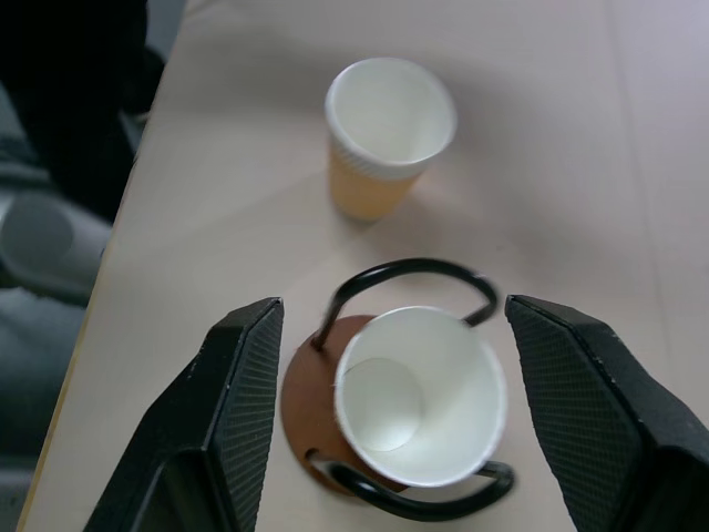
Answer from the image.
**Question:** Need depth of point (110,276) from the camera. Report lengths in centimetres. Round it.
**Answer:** 27 centimetres

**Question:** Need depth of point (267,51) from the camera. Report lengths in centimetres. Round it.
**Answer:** 35 centimetres

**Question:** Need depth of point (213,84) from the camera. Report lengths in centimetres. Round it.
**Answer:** 33 centimetres

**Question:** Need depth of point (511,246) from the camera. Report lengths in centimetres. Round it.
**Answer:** 33 centimetres

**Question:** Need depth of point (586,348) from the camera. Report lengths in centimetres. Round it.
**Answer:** 7 centimetres

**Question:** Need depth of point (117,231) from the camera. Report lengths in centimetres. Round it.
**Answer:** 28 centimetres

